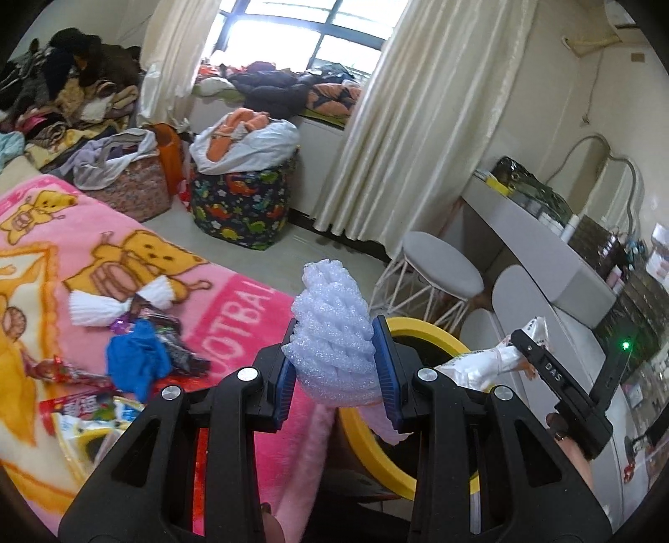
Estimate the distance from the camera to pixel (x=299, y=158).
(A) 265.6 cm (B) 68.4 cm (C) 134.8 cm
=> (C)
Please estimate how far pixel (x=165, y=305) lies from pixel (x=299, y=158).
(A) 209.1 cm (B) 47.8 cm (C) 127.8 cm (D) 78.2 cm
=> (C)
How far does pixel (x=165, y=305) lie from the point of view of this shot?
(A) 3.2 cm (B) 6.3 cm (C) 12.4 cm (D) 24.3 cm
=> (D)
Pixel (x=327, y=109) — depth?
(A) 118.1 cm (B) 289.2 cm (C) 75.5 cm (D) 184.8 cm
=> (A)
Check whether the distance from the camera to pixel (x=272, y=342) exceeds 70 cm.
(A) Yes (B) No
=> (B)
Now find how far pixel (x=223, y=105) is from pixel (x=327, y=109).
(A) 258.7 cm (B) 130.4 cm (C) 65.7 cm
=> (C)
What's the camera's distance to pixel (x=153, y=115)?
(A) 53.5 cm (B) 107.8 cm
=> (B)
What's the spatial distance between pixel (x=153, y=115) and pixel (x=322, y=153)?
(A) 65.1 cm (B) 111.1 cm (C) 38.2 cm
=> (B)
